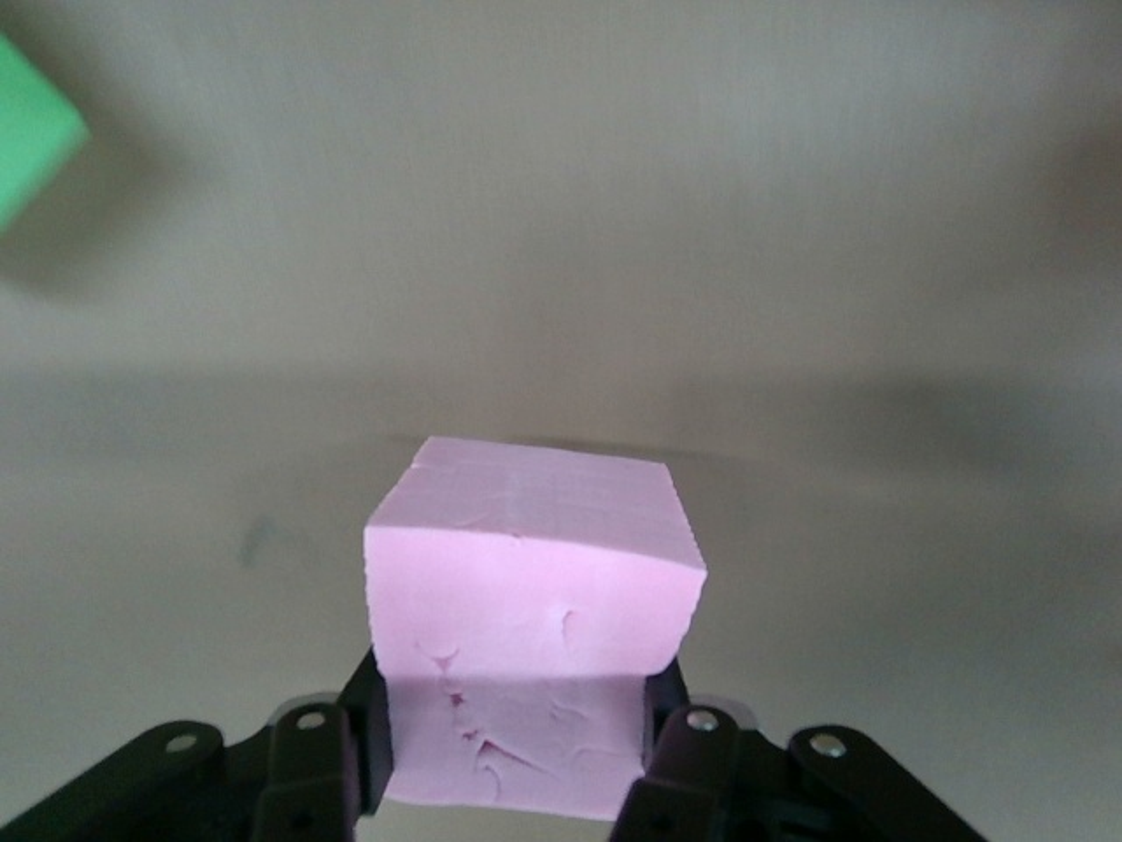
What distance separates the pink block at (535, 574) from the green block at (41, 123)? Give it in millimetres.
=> 181 mm.
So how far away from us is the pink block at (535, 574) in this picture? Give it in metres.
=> 0.119 m.
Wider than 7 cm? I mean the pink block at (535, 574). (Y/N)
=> N.
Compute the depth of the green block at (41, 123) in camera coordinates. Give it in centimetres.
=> 17.8 cm.
